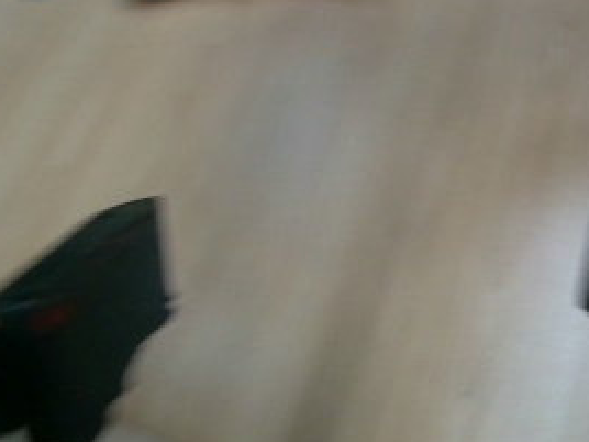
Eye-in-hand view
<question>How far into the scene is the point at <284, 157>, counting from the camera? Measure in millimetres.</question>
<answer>296 millimeters</answer>
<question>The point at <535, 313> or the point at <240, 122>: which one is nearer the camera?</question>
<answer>the point at <535, 313></answer>
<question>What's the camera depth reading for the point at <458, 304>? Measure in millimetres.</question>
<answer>249 millimeters</answer>
